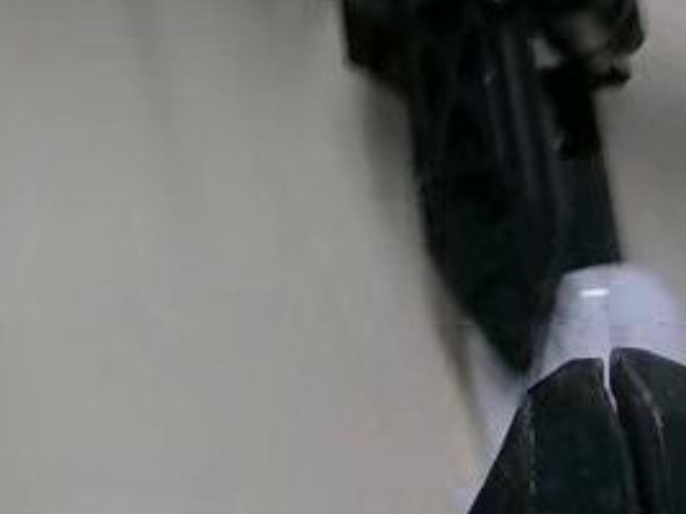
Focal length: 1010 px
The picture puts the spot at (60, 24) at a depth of 10.0 in.
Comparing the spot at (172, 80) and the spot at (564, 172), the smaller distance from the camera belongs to the spot at (564, 172).
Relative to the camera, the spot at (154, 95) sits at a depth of 9.6 in.
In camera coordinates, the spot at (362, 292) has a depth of 8.7 in.
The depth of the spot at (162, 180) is 9.2 in.
